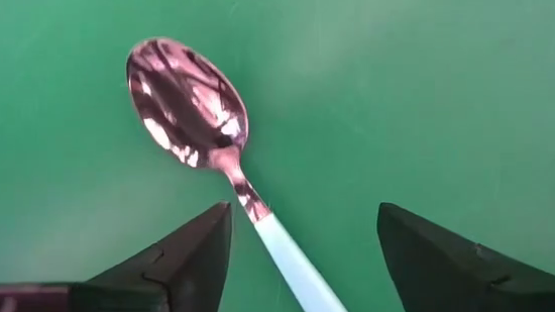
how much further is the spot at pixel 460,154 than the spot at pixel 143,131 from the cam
Around 0.021 m.

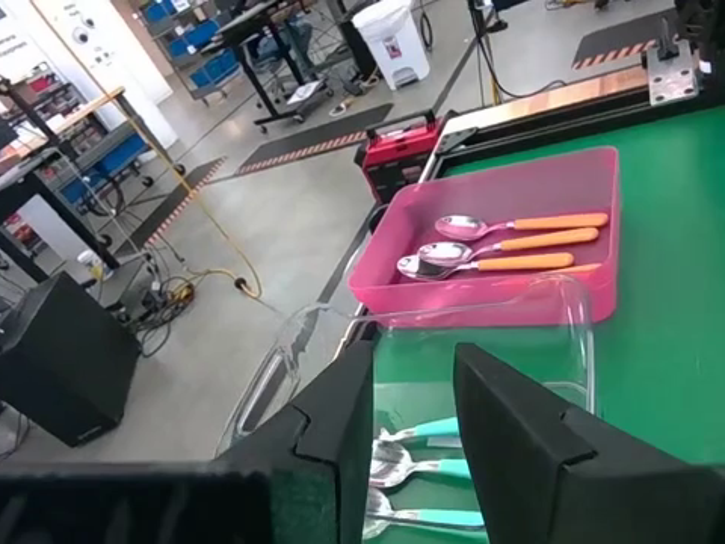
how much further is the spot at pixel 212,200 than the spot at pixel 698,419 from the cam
Around 3.657 m.

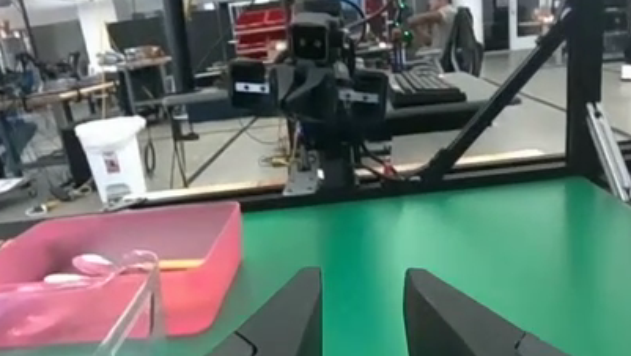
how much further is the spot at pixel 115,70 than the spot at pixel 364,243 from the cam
Around 4.326 m.

